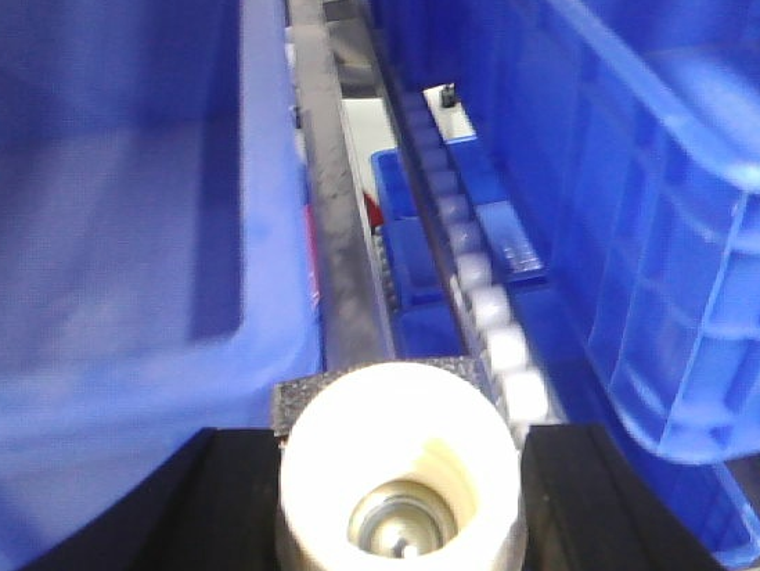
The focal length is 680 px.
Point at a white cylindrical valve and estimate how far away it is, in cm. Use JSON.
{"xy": [399, 422], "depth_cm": 10.1}
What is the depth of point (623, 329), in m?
0.322
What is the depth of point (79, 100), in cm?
55.1
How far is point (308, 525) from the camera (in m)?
0.087
